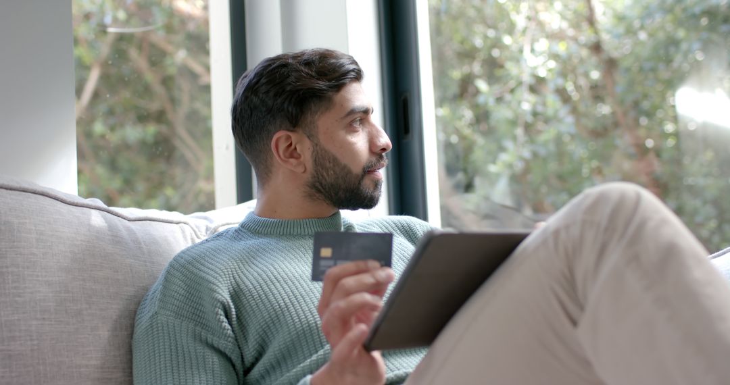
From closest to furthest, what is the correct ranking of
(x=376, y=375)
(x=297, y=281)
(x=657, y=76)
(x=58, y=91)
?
1. (x=376, y=375)
2. (x=297, y=281)
3. (x=58, y=91)
4. (x=657, y=76)

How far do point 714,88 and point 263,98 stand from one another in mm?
1197

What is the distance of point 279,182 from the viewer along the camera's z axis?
1.63 meters

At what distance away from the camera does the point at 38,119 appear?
5.37 feet

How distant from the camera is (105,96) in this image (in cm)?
233

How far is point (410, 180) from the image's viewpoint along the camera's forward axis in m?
2.56

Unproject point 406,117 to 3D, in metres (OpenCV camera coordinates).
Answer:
(0.14, -0.26, 2.54)

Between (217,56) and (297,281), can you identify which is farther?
(217,56)

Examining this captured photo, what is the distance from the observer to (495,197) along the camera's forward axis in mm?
2654

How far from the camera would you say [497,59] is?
2707 millimetres

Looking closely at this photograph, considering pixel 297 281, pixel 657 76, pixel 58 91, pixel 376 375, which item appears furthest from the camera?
pixel 657 76

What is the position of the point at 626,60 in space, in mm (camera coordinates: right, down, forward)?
(857, -433, 2404)

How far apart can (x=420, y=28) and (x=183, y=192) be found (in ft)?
3.29

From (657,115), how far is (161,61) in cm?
163

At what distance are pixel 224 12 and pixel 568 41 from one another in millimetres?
1203

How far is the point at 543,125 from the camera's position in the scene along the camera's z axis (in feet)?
8.66

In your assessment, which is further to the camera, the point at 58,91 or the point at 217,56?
the point at 217,56

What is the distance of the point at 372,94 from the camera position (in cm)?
248

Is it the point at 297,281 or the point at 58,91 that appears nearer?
the point at 297,281

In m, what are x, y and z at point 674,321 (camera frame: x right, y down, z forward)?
(0.33, 0.14, 0.79)

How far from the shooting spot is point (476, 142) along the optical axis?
2715mm

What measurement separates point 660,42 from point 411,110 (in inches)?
32.0

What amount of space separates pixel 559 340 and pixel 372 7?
1.82 meters
